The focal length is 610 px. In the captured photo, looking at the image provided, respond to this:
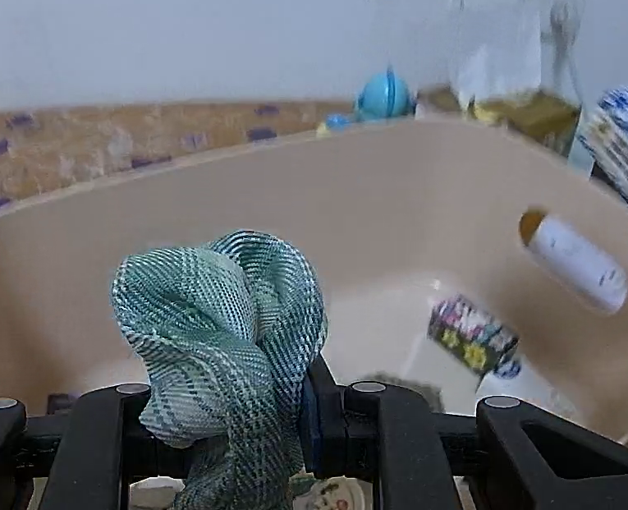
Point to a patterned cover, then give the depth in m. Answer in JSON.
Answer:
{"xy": [104, 149], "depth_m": 0.518}

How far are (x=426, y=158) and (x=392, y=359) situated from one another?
0.387ft

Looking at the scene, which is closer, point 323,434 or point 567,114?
point 323,434

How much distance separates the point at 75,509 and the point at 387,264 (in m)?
0.33

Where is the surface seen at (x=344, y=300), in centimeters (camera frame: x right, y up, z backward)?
(1.9, -2.8, -37.5)

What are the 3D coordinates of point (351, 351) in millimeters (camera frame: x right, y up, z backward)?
(22, -55, -352)

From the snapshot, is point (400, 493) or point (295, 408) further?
point (295, 408)

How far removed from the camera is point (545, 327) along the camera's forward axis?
0.34 meters

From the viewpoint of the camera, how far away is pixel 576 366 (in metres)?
0.32

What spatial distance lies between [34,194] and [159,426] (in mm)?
414

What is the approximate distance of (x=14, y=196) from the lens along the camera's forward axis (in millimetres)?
449

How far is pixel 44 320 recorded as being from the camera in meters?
0.27

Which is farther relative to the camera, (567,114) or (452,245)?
(567,114)

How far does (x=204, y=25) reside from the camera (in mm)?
566

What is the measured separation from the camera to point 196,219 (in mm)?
293

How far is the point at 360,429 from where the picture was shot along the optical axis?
0.338 ft

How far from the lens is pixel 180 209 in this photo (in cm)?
28.4

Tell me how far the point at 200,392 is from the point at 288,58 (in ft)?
1.81
